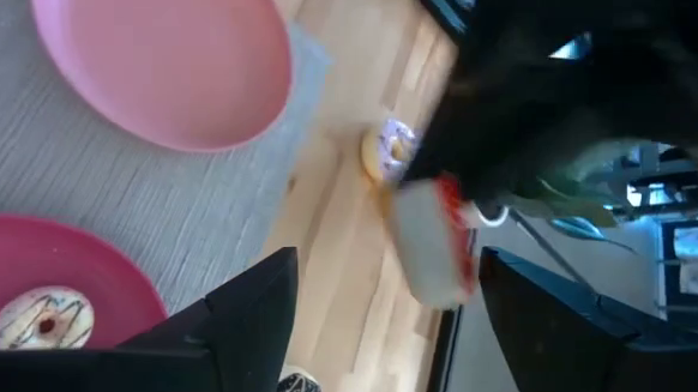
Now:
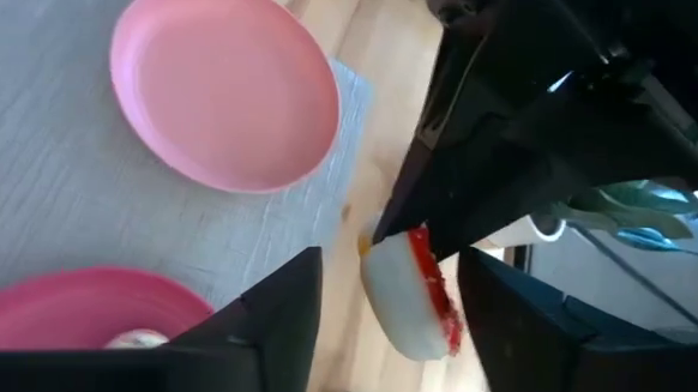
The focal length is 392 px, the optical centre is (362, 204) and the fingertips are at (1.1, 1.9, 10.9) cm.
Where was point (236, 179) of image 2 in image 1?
[175, 135]
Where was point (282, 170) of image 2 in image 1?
[226, 132]
